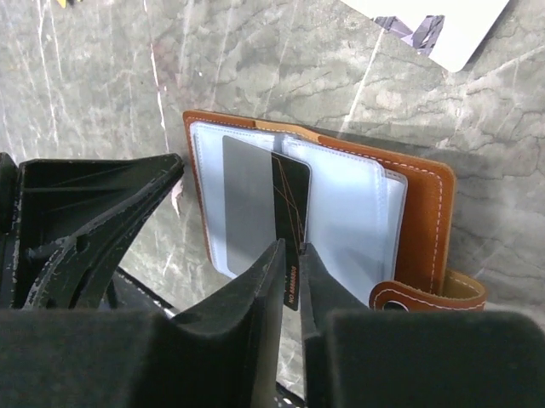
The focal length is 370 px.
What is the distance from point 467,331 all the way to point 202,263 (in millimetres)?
255

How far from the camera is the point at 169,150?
0.250 metres

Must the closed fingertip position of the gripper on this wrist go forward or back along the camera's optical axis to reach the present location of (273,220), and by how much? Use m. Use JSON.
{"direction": "forward", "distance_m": 0.027}

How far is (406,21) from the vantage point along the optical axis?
4.50 inches

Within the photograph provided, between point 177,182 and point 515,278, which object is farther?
point 177,182

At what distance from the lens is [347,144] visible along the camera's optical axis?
143 millimetres

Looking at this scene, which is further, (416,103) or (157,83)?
(157,83)

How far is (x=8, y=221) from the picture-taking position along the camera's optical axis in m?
0.177

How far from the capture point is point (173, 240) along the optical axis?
291mm

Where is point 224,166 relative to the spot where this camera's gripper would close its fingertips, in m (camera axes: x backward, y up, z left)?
(-0.041, 0.037, 0.032)

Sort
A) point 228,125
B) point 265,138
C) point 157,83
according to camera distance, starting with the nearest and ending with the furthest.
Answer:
point 265,138 → point 228,125 → point 157,83

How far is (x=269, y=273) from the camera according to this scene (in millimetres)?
105

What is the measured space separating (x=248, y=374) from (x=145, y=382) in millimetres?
25

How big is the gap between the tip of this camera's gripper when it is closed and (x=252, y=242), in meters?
0.049

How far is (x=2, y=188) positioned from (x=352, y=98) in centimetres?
16.6

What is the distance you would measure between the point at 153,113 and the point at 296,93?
0.122 meters

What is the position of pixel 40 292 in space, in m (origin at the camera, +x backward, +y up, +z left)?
(-0.150, -0.034, 0.089)

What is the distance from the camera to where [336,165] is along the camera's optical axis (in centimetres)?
14.1

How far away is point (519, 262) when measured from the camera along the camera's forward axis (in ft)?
0.398

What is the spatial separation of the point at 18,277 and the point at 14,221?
34 millimetres

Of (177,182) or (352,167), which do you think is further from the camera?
(177,182)

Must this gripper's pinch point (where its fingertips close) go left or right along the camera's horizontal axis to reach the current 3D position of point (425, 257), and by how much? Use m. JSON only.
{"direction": "right", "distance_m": 0.047}

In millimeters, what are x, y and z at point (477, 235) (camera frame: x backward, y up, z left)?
(-128, -12, -75)

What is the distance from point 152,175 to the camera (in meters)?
0.220

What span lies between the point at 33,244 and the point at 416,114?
17.7 centimetres

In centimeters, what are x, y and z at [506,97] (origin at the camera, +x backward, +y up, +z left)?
(-10.7, 3.3, -7.2)

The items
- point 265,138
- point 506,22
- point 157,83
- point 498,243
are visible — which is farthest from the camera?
point 157,83
